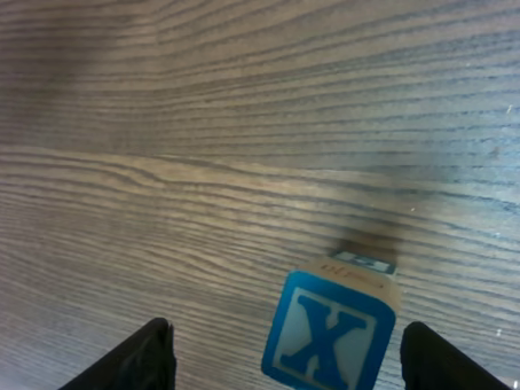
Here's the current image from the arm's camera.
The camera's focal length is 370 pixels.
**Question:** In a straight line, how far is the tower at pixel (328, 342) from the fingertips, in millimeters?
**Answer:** The gap is 9 mm.

